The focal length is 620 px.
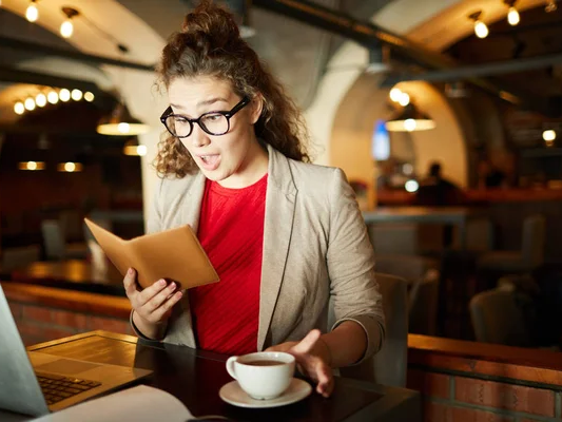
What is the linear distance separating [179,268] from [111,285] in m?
2.54

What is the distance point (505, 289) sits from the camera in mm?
2889

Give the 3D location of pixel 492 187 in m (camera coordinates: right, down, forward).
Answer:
(4.17, -0.47, 12.25)

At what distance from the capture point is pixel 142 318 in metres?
1.48

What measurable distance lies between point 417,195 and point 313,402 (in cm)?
916

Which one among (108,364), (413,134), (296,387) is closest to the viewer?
(296,387)

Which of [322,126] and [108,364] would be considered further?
[322,126]

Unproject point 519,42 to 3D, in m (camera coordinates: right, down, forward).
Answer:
(3.71, -2.62, 9.69)

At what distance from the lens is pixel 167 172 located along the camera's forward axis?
5.68 ft

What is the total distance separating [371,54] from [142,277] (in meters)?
5.20

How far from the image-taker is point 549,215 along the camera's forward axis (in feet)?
27.7

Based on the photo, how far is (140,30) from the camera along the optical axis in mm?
6224

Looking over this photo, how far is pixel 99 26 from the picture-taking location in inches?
252

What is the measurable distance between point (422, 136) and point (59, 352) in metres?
12.8

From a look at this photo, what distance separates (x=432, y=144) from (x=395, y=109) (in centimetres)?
135

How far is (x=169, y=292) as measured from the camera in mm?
1353

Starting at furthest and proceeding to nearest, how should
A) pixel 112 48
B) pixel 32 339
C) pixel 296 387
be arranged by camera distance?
pixel 112 48 → pixel 32 339 → pixel 296 387

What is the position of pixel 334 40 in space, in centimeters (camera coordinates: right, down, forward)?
(59, -186, 679)

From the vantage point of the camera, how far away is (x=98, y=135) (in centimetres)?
1380

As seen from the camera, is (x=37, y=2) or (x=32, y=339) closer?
(x=32, y=339)

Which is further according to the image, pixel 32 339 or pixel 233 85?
pixel 32 339

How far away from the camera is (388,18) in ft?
21.0

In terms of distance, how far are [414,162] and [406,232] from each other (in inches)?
362
